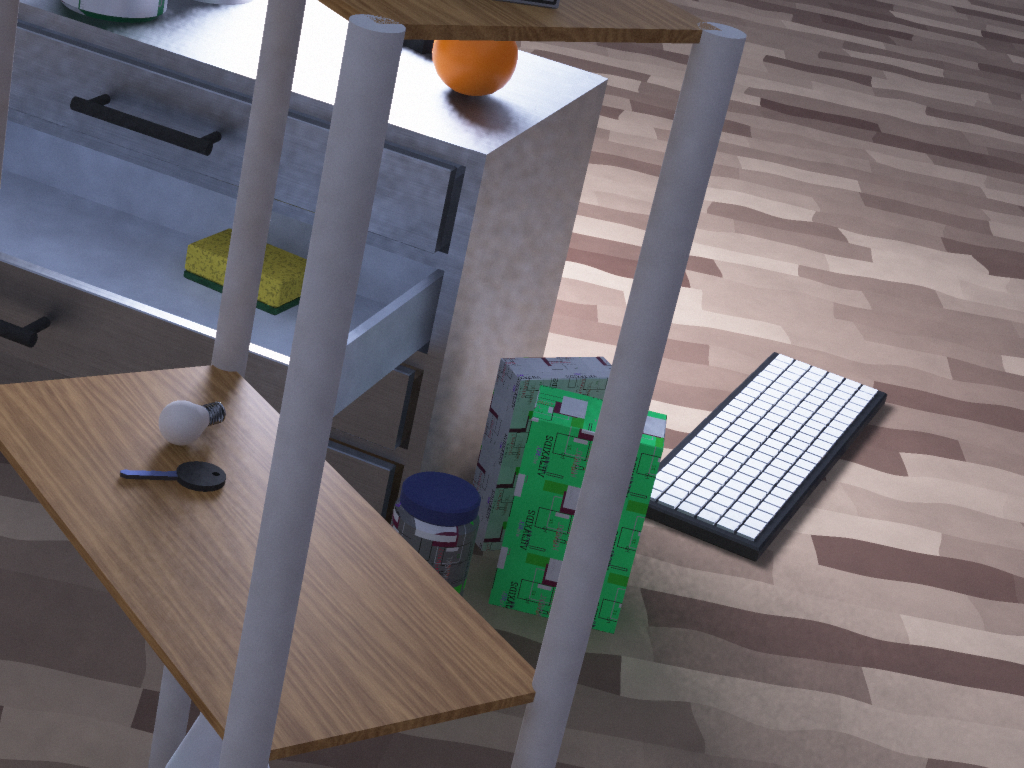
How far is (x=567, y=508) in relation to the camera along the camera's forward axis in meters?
1.543

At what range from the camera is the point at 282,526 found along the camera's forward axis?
30.15 inches

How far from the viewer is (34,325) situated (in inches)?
53.58

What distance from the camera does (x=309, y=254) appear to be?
72.5 cm

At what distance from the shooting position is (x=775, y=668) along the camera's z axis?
5.209 feet

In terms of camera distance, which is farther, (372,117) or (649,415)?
(649,415)

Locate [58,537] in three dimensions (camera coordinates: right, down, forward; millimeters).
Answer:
(-351, 119, 1545)

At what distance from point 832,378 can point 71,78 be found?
89.8cm

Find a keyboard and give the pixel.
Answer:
(760, 455)

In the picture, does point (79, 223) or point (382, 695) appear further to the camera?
point (79, 223)

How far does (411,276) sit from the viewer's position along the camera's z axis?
1589mm

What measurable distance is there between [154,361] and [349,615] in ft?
1.538

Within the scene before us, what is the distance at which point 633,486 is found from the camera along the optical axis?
152.9 cm

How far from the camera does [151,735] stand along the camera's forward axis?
134.6 cm

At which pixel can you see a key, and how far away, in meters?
(185, 476), 1.013 meters

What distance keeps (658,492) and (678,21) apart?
3.382ft

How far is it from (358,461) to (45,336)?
0.301 metres

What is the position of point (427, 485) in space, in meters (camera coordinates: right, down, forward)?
(-0.063, 0.076, 1.499)

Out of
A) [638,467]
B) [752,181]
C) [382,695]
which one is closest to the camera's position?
[382,695]
